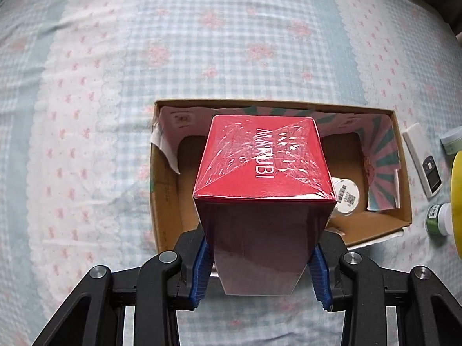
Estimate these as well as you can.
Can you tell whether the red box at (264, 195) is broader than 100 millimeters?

No.

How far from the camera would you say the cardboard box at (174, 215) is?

287 millimeters.

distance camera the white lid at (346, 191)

264 millimeters.

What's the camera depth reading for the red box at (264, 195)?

75 millimeters.

